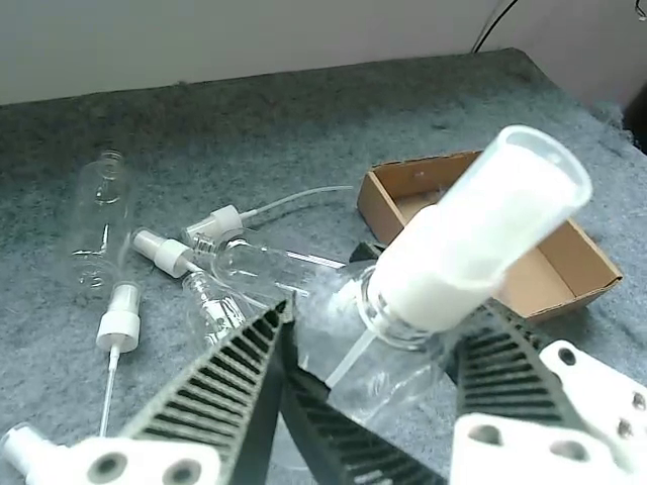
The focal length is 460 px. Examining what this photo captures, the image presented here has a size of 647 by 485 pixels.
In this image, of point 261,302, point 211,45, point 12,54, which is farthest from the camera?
point 211,45

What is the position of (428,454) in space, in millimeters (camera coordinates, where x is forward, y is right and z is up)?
(267, 60, -122)

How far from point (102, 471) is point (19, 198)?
0.31m

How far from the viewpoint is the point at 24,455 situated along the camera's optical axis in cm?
22.9

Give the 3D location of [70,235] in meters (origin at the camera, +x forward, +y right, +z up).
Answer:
(0.313, -0.173, 0.006)

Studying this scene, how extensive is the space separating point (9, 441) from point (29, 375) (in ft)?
0.12

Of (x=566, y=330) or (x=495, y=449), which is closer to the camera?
(x=495, y=449)

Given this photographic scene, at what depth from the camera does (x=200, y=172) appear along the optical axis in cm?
36.7

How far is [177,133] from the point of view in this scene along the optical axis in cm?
38.8

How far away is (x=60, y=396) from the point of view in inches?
9.82

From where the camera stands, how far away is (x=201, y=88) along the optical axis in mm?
429

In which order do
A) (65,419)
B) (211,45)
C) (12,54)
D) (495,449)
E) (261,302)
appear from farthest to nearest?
(211,45), (12,54), (261,302), (65,419), (495,449)

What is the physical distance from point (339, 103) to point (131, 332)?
0.964 feet

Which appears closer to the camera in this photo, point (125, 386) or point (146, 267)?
point (125, 386)

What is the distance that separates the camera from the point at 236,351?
0.357ft

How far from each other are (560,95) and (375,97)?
242 mm

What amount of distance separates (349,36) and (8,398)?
44.4cm

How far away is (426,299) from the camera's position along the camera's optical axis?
0.10 metres

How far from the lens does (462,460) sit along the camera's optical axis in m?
0.07

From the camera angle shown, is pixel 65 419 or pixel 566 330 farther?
pixel 566 330

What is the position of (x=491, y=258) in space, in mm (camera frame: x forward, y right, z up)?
(90, 33, -3)

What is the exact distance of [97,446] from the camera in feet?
0.25

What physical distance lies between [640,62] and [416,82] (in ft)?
1.87
